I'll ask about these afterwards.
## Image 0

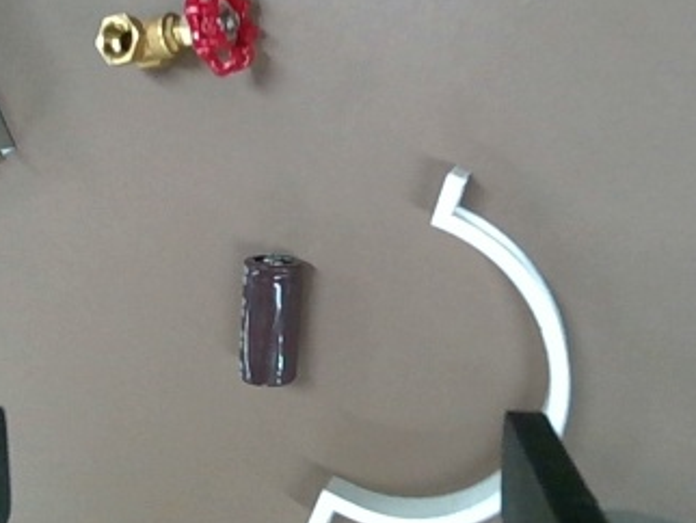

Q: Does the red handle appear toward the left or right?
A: left
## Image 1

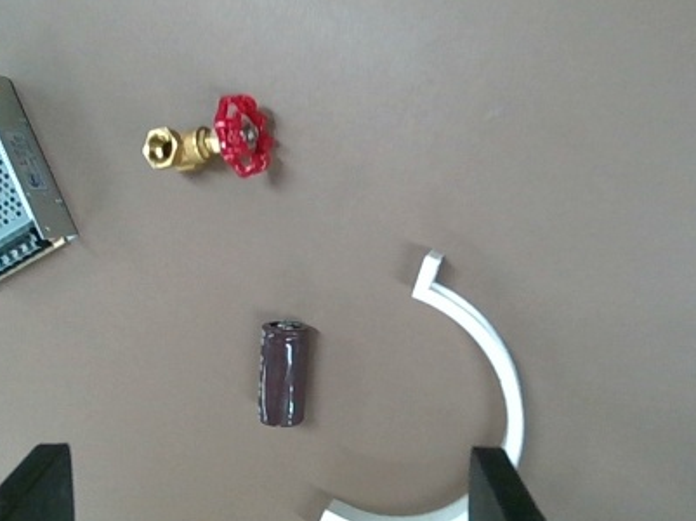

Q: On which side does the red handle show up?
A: left
